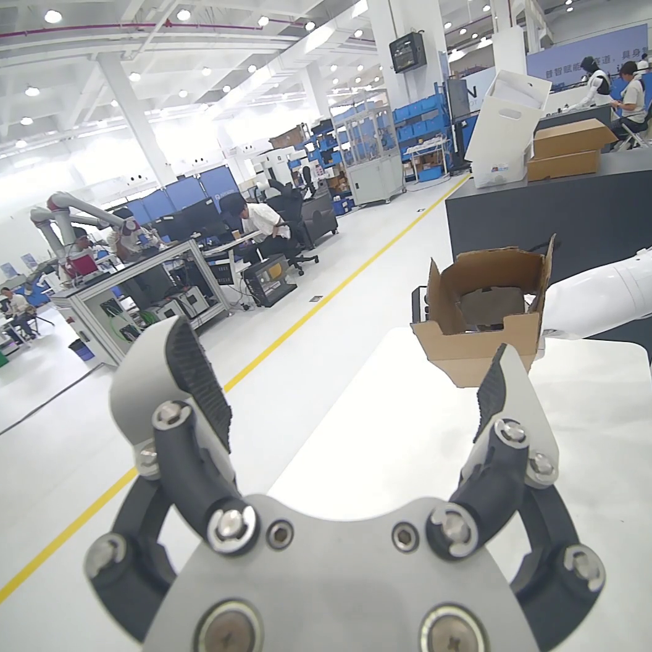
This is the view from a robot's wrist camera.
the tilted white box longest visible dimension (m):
0.405
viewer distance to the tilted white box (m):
1.003
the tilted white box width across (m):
0.209
